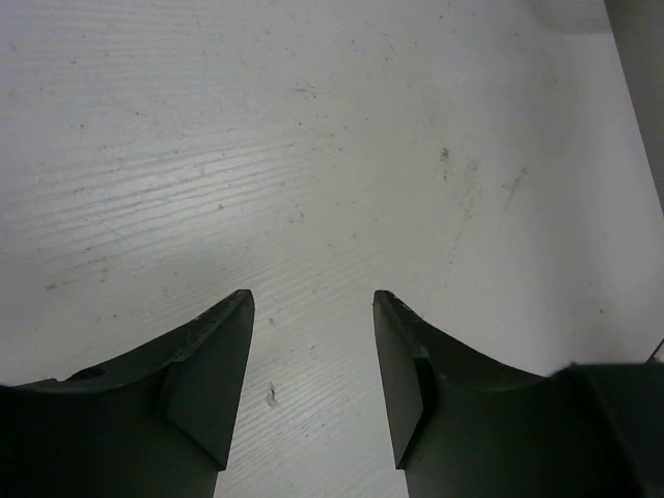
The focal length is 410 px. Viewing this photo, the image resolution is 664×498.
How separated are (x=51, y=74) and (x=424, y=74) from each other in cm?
22.4

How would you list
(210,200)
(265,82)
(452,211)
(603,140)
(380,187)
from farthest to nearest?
(603,140) → (452,211) → (380,187) → (265,82) → (210,200)

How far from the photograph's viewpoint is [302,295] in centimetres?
20.9

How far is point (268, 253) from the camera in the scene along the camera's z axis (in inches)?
7.92

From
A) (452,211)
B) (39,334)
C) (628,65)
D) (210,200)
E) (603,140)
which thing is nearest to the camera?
(39,334)

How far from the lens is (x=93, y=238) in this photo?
0.160 m

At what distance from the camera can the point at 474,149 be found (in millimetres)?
303

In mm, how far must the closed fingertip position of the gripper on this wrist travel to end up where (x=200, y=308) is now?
59

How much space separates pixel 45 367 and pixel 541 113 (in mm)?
407

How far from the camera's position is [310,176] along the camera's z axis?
0.220 metres

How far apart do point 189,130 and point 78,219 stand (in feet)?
0.205

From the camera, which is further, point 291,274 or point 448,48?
point 448,48

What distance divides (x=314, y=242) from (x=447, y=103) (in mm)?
159

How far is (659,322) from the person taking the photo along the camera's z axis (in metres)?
0.453

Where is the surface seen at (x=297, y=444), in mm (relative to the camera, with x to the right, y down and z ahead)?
(-13, 93, 198)

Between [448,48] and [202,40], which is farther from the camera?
[448,48]

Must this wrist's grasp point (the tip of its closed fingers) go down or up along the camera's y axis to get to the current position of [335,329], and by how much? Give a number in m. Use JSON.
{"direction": "down", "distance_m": 0.023}

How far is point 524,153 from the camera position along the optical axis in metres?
0.340

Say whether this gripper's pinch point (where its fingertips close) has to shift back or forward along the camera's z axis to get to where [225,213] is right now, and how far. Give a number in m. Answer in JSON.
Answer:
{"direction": "forward", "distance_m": 0.042}

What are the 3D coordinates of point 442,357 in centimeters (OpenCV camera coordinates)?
(2.5, 2.1, 8.4)

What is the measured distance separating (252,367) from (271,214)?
0.247ft

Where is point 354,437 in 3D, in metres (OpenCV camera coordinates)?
(0.016, 0.098, 0.216)

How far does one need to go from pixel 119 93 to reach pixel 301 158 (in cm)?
9.0

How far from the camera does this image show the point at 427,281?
0.852 ft

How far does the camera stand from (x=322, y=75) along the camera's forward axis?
233 mm

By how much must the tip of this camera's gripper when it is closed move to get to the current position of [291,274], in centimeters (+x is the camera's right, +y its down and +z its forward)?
(-1.2, -0.7, 5.7)

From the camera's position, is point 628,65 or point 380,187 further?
point 628,65
